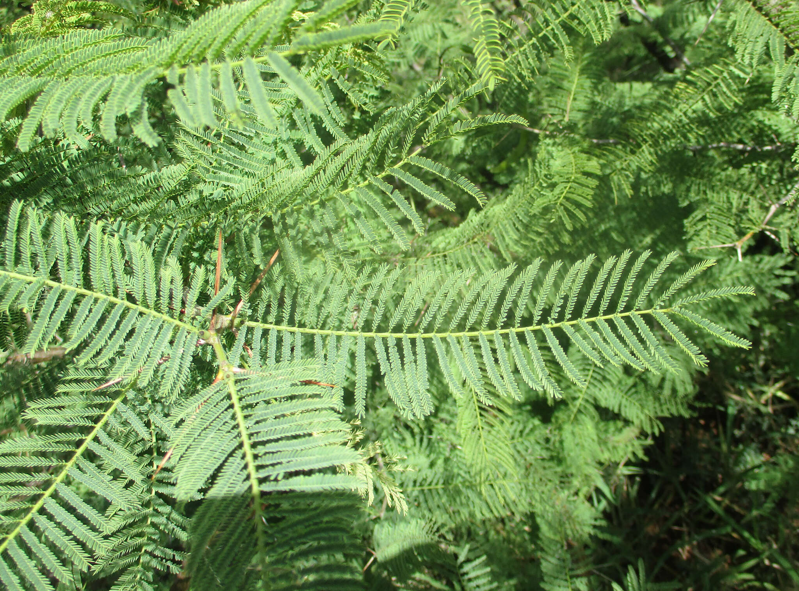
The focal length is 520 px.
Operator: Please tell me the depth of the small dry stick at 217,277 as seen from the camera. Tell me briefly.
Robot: In camera coordinates, the small dry stick at 217,277 has a depth of 161 millimeters.
